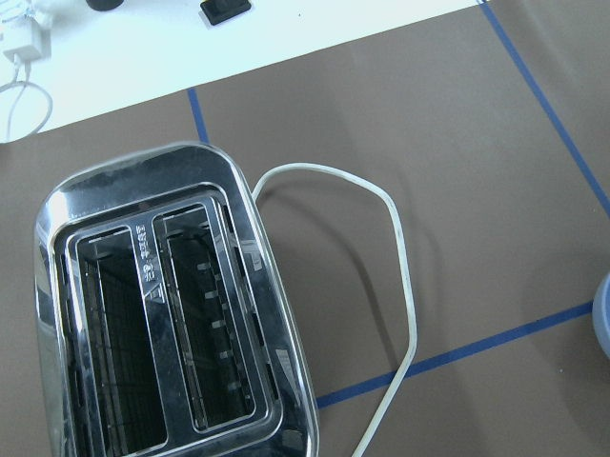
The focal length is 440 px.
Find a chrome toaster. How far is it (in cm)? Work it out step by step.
Location: (172, 356)
Edges: (38, 320), (285, 296)
Span in the image = √((285 − 38)² + (320 − 296)²) = 248 px
Actual span ≈ 16.1 cm
Distance from the camera = focal length × actual span ÷ span in the image = 440 × 16.1 ÷ 248 = 28.6 cm
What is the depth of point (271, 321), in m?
0.28
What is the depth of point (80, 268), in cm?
29.8
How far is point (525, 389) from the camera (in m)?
0.42
